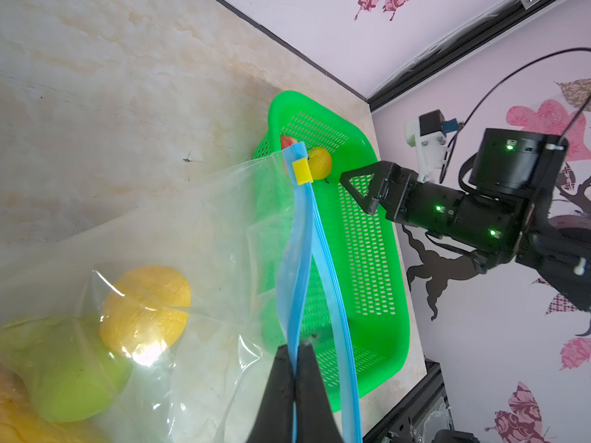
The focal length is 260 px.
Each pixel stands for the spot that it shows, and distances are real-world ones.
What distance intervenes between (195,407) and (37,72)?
0.34 m

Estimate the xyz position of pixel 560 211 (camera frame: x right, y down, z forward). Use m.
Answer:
(0.543, -0.019, 0.536)

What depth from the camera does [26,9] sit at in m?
0.24

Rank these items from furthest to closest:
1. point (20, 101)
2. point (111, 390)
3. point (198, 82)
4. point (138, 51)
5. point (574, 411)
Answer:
point (574, 411) > point (198, 82) > point (138, 51) > point (20, 101) > point (111, 390)

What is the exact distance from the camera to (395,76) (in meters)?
0.76

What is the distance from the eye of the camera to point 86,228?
24.1 cm

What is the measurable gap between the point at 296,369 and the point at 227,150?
34.1 centimetres

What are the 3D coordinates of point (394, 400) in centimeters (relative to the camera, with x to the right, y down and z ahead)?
(19.5, 32.9, 52.4)

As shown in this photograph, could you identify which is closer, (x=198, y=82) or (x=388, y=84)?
(x=198, y=82)

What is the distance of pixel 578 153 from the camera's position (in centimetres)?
51.9

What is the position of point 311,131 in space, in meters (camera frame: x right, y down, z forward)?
(0.026, -0.141, 0.427)

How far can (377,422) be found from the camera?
1.546 feet

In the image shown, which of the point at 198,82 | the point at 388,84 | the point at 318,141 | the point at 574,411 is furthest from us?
the point at 388,84

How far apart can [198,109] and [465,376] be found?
2.628 feet

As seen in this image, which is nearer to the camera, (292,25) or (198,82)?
(198,82)

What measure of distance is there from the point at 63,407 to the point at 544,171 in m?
0.43

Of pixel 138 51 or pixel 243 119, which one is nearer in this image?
pixel 138 51

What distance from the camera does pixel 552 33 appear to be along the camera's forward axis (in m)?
0.55

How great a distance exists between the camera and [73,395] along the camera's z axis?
0.17 m

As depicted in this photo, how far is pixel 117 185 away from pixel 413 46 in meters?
0.76

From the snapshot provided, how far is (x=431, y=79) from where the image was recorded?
71.1 cm

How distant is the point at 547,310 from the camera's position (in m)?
0.55

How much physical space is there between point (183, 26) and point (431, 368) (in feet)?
2.80
